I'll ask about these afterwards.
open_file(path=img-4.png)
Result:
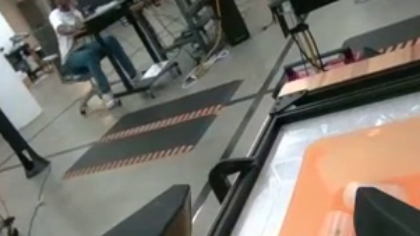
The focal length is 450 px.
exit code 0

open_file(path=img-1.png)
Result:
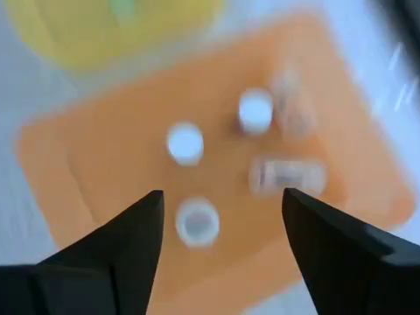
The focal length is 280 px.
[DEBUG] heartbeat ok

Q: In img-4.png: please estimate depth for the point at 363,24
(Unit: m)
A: 3.17
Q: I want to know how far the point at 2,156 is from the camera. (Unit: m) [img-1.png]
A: 0.26
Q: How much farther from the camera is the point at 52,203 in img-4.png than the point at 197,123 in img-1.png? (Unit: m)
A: 3.10
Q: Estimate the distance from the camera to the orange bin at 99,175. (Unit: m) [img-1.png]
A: 0.27
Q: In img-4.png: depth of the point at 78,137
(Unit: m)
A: 4.50
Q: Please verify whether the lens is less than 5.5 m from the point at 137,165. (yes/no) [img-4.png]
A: Yes
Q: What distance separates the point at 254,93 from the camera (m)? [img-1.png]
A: 0.28
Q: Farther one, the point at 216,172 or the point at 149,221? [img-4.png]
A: point at 216,172
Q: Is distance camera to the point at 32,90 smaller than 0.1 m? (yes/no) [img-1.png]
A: No
